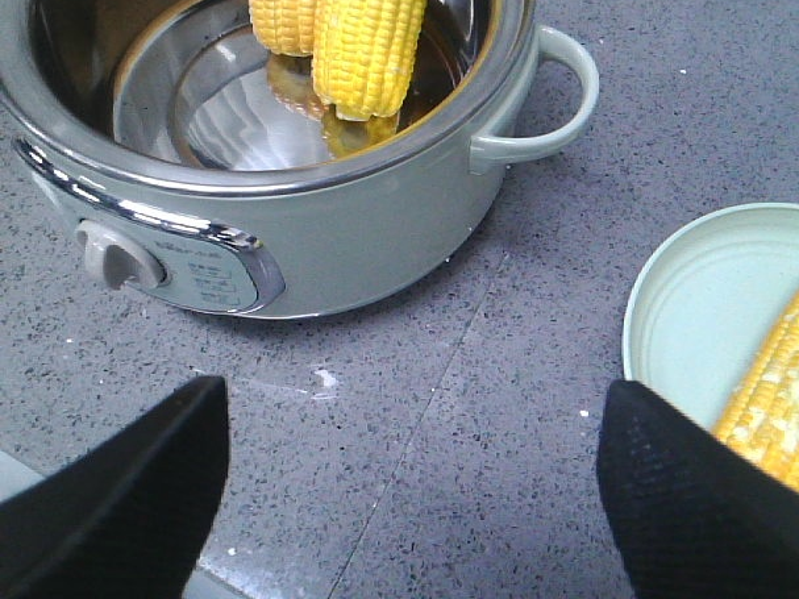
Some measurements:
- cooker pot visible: YES
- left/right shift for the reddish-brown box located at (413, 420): Not in this picture
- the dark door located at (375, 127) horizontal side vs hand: Not in the image
